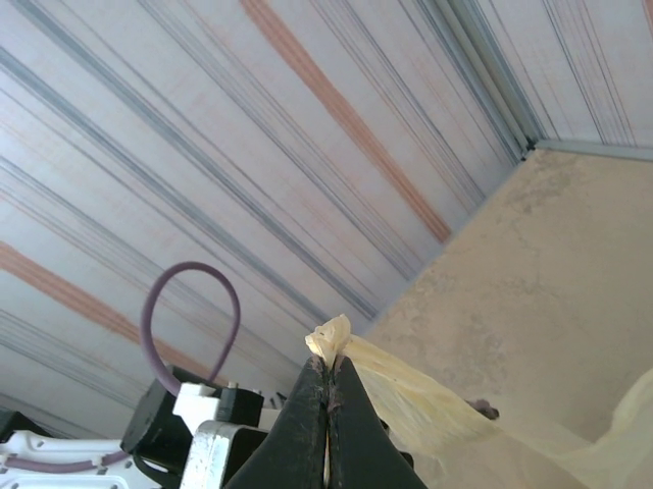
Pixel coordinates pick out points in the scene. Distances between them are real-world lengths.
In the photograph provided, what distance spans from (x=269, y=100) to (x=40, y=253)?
424 mm

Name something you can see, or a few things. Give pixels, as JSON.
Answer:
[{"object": "bag handle", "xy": [408, 402]}]

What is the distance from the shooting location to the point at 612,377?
443 mm

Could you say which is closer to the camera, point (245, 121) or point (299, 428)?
point (299, 428)

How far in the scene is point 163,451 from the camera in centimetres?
24.8

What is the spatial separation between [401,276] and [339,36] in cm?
47.0

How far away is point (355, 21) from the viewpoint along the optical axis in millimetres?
651

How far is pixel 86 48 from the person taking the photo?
545mm

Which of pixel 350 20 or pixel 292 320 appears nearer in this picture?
pixel 350 20

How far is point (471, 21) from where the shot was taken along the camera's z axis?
26.89 inches

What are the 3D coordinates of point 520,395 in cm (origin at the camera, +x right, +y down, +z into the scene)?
(24.5, 19.2, 49.6)

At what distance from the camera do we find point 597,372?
1.495ft

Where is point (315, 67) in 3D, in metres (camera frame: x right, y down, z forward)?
(-0.014, -0.285, 0.654)

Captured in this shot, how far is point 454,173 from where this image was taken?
806mm

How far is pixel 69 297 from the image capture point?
639 mm

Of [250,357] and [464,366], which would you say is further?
[250,357]

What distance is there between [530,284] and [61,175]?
2.312ft

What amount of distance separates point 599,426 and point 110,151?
71.4 cm
